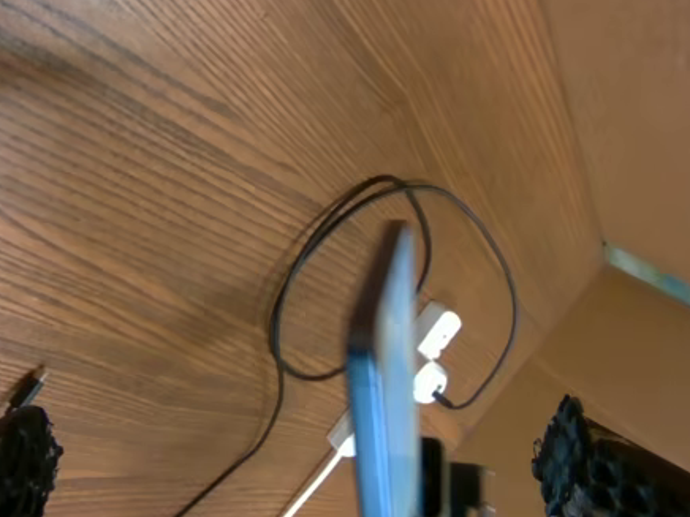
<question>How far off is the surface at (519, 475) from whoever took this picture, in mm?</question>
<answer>About 854 millimeters from the camera.</answer>
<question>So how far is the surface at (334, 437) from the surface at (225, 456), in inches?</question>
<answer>Straight line: 5.9 inches.</answer>
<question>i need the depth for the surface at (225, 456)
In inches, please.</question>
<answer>Close to 19.4 inches.</answer>
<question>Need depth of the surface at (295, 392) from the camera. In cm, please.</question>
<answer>Close to 51.5 centimeters.</answer>
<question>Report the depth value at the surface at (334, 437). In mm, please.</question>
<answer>About 600 millimeters from the camera.</answer>
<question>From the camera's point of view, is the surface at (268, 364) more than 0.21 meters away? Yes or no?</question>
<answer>Yes</answer>
